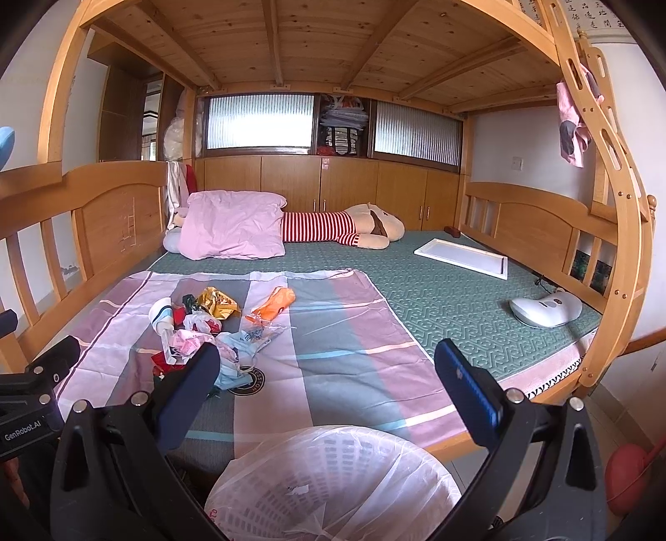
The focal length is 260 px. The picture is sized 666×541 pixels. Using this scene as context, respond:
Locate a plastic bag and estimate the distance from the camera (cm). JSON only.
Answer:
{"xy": [333, 483], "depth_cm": 30.3}

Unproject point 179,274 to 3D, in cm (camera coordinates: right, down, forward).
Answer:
(-58.3, 1.6, 87.3)

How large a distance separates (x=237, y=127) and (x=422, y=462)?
1832 millimetres

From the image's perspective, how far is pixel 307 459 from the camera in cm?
29.0

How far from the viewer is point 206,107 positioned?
1.327m

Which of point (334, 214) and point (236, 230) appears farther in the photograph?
point (334, 214)

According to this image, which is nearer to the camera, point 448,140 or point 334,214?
point 334,214

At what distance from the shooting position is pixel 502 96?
930mm

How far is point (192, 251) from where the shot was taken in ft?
3.325

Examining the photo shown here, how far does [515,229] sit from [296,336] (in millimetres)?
1376

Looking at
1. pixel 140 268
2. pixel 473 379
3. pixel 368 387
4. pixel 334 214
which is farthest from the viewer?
pixel 334 214

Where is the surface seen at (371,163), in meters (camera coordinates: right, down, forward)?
(0.275, -0.706, 1.588)

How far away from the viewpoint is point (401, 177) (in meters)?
1.650

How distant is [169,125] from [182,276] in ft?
4.112

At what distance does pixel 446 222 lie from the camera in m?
1.822

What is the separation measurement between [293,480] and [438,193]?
6.231 ft

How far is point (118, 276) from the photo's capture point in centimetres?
72.9

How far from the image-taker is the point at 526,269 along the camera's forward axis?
1151 millimetres
